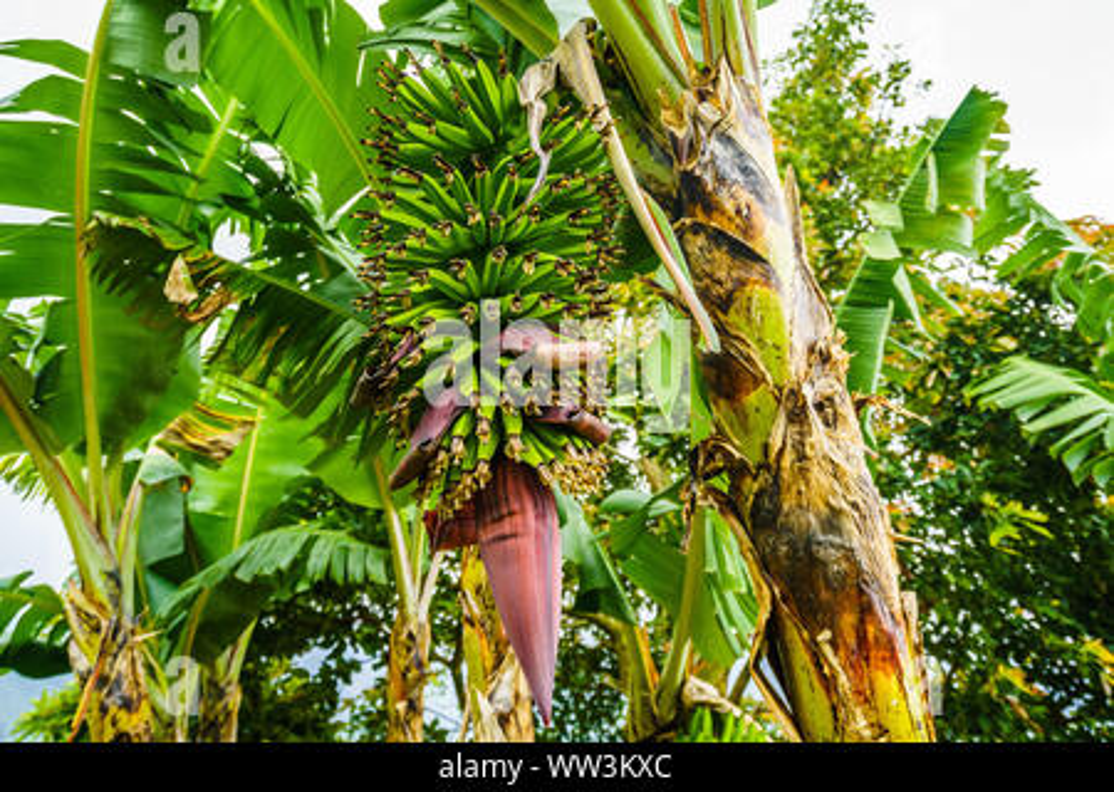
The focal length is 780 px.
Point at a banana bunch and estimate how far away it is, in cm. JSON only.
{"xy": [486, 278], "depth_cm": 98.2}
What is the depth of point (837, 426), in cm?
107.1
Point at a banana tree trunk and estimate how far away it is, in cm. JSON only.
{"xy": [793, 431], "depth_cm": 104.2}
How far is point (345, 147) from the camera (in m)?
1.632
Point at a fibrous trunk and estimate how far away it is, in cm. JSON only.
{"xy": [107, 671], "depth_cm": 180.7}
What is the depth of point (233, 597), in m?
2.396
